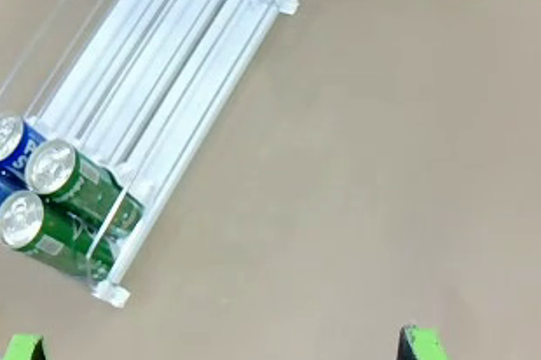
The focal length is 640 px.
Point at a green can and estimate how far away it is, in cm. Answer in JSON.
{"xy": [34, 229], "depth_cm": 51.2}
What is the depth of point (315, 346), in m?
0.536
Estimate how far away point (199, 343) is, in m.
0.571
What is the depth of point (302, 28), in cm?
67.9
